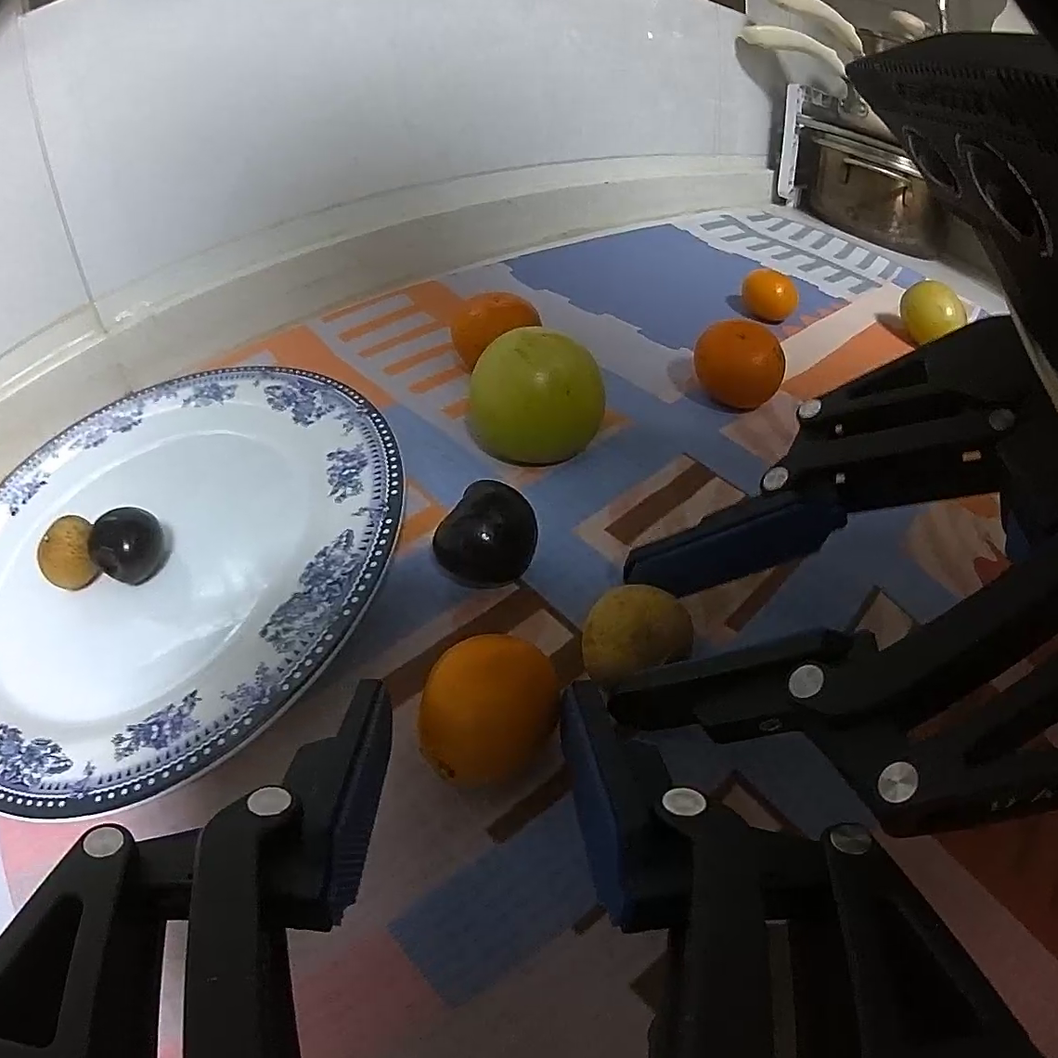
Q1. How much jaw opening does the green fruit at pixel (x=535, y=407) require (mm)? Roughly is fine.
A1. Approx. 46 mm

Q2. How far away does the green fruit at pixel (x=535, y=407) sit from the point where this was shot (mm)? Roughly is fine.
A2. Approx. 181 mm

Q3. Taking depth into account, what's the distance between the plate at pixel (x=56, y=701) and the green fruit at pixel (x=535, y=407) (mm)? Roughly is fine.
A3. Approx. 183 mm

